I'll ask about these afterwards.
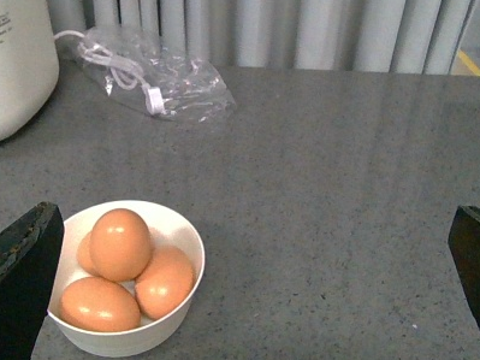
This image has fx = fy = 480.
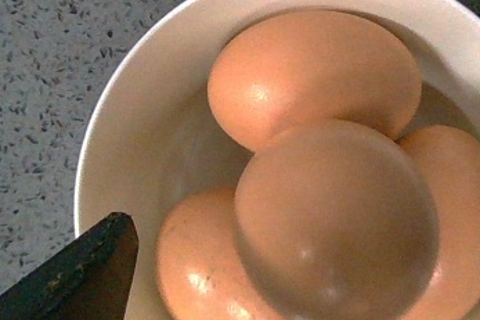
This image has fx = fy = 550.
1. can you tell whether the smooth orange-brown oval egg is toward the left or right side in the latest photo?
Right
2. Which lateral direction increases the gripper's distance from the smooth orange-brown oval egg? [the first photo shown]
Right
